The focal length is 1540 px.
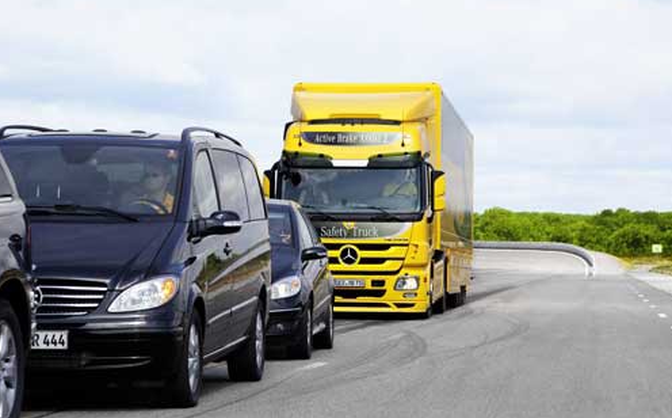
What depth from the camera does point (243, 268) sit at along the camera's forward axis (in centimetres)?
1228

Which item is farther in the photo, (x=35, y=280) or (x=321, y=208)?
(x=321, y=208)

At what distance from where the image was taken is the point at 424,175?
2336 cm

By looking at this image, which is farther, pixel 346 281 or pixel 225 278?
pixel 346 281

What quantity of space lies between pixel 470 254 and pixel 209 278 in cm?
2296

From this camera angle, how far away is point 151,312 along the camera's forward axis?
997 cm

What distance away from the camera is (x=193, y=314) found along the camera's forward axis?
415 inches

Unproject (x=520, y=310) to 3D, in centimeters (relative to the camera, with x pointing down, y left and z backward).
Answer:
(184, -337, -2805)

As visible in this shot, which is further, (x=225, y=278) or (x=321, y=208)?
(x=321, y=208)

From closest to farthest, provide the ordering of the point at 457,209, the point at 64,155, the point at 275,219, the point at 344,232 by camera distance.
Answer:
the point at 64,155
the point at 275,219
the point at 344,232
the point at 457,209

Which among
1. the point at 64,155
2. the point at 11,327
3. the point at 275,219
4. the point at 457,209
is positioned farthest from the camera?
the point at 457,209

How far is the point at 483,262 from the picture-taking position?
7589 centimetres

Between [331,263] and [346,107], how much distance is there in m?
2.50

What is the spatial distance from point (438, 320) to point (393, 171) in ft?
7.93

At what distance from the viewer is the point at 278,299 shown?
15.0m

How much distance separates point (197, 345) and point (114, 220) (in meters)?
1.04

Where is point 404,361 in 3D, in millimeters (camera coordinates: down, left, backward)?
(1492, -670, -15057)

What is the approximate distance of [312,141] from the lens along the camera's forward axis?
2370 cm

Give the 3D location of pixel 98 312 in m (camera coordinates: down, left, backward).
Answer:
(0.67, 1.53, -9.91)

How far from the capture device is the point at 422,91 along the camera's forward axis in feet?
80.0

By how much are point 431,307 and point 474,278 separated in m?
31.6

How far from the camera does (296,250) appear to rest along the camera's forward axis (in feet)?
52.4

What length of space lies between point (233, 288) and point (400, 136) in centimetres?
1178
